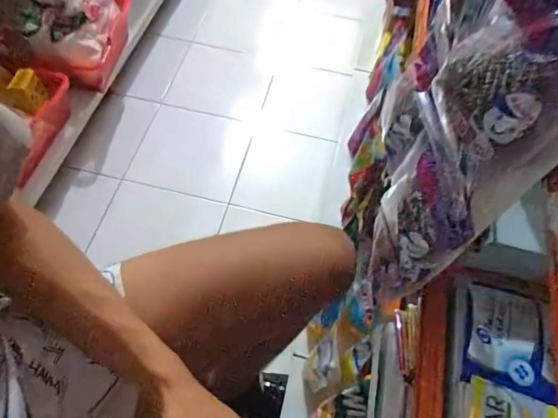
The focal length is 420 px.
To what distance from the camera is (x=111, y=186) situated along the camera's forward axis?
116.3 centimetres

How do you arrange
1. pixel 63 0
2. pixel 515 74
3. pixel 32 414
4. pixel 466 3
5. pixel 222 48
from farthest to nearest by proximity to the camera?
pixel 222 48
pixel 63 0
pixel 32 414
pixel 466 3
pixel 515 74

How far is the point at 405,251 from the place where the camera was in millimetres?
322

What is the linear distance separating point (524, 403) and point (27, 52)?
3.902 feet

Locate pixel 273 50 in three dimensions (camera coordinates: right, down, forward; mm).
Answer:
(-26, -618, 1762)

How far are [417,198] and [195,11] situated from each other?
61.82 inches

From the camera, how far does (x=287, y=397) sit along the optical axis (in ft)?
2.614

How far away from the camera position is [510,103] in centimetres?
20.6

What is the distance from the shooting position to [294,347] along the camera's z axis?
0.816m

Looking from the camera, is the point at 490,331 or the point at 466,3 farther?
the point at 490,331

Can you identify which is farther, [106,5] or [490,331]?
[106,5]

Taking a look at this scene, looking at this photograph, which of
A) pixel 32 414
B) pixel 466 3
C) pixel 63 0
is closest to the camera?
pixel 466 3

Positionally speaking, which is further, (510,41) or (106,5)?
(106,5)

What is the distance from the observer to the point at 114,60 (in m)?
1.170

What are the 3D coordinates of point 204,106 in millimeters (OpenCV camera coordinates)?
(-315, -419, 1821)

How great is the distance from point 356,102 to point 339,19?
47.0 centimetres

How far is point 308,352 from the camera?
80.2cm

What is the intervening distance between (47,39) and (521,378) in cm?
117.5

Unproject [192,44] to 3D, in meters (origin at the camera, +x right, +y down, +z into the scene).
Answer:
(-0.316, -0.587, 1.606)

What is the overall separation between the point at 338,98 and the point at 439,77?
4.243 feet

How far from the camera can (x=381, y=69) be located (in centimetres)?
112.1

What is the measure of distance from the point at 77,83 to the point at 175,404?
0.998 m

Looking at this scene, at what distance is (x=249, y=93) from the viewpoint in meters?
1.800
